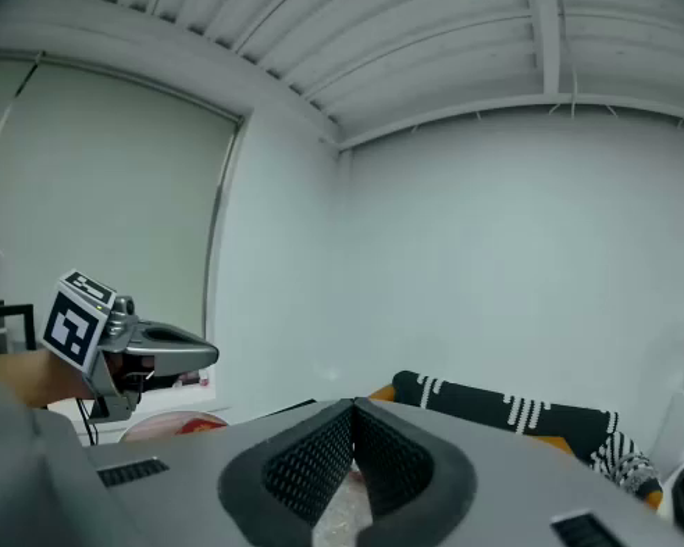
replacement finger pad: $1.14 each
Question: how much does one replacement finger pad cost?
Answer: $1.14

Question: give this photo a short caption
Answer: handheld grippers in a white room

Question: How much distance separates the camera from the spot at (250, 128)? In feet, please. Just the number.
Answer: 4.5

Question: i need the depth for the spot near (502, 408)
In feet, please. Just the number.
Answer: 2.9

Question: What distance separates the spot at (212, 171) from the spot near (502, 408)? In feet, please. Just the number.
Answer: 8.2

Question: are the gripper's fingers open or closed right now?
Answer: closed at the tips

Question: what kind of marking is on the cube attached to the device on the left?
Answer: it has black and white square marker patterns, like a fiducial tag.

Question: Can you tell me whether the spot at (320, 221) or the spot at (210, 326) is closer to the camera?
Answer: spot at (210, 326)

